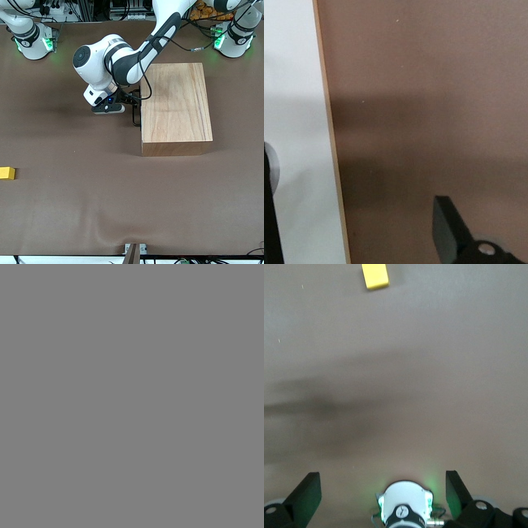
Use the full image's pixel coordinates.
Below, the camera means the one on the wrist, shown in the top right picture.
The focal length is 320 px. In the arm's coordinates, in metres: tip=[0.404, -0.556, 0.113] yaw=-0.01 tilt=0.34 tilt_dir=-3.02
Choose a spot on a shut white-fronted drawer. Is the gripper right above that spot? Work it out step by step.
Shut white-fronted drawer: at (281, 139)
Going straight down, the gripper lands at: (395, 146)
Error right in the picture ≈ -0.062 m
Error up in the picture ≈ 0.024 m
Picture right, in the arm's axes = (cos(yaw), sin(yaw)) = (cos(-0.01), sin(-0.01)) = (1.000, -0.010)
Picture up, in the arm's axes = (-sin(yaw), cos(yaw)) = (0.010, 1.000)
Move = error right × picture right + error up × picture up = -0.062 × (1.000, -0.010) + 0.024 × (0.010, 1.000) = (-0.062, 0.025) m
Goal = tip + move = (0.404, -0.556) + (-0.062, 0.025) = (0.342, -0.531) m
Length of the move = √((-0.062)² + 0.025²) = 0.067 m
Lined up (within 0.02 m)? 0.067 ≥ 0.02, so no
